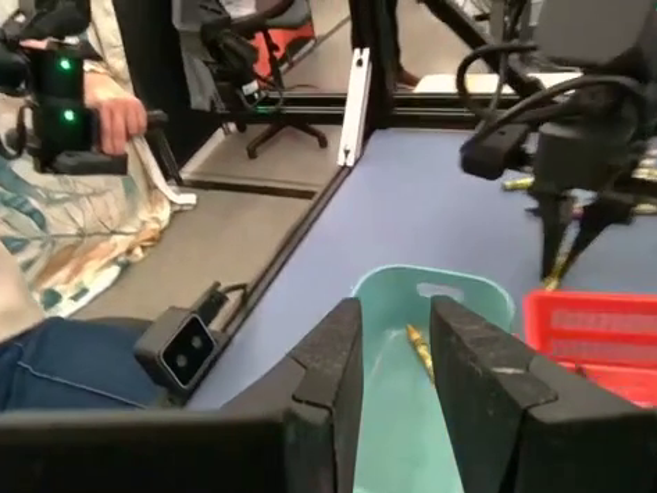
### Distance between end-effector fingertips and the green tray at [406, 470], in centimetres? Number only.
19.7

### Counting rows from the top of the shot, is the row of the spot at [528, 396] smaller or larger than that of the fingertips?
larger

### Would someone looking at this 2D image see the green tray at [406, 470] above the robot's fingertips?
no

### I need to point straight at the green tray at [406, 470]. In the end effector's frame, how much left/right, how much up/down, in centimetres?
right: 2.1 and down: 16.2

